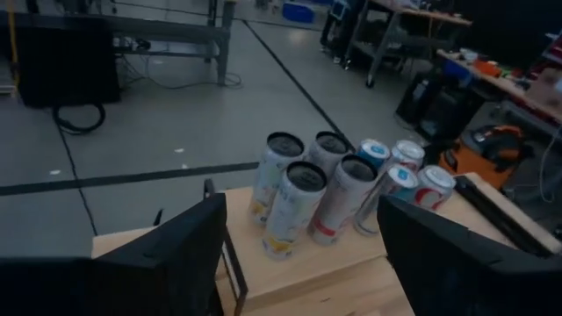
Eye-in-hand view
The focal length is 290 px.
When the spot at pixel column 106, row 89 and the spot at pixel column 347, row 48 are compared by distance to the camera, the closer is the spot at pixel column 106, row 89.
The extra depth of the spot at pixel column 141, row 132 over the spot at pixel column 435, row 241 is 1949 mm.
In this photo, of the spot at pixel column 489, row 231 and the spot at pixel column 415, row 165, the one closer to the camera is the spot at pixel column 415, row 165.
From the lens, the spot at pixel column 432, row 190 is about 474 mm away.
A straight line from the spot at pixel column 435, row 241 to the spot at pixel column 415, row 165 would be 492 mm long.
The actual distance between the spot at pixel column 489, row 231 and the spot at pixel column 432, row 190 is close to 531 mm.
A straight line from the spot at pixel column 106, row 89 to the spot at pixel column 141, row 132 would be 469 mm long.
